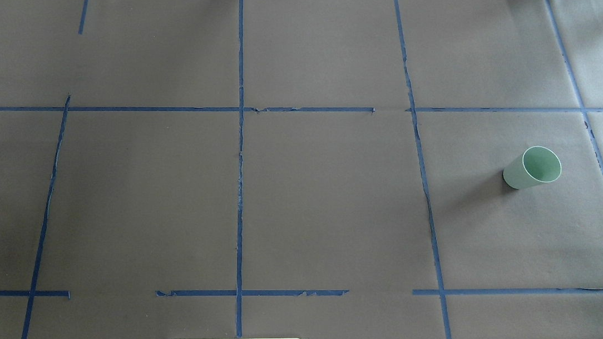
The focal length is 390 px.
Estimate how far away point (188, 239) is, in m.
0.791
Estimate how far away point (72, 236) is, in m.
0.792
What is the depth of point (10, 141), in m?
0.863
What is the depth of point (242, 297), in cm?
75.7
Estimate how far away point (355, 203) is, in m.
0.823
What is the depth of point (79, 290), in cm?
75.5
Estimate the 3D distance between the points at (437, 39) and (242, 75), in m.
0.501
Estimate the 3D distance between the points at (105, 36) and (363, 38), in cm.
64.5
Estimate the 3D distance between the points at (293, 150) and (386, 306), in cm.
36.5
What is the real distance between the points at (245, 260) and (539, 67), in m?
0.849
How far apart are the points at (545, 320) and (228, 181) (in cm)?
67.8
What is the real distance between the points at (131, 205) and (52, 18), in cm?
54.9
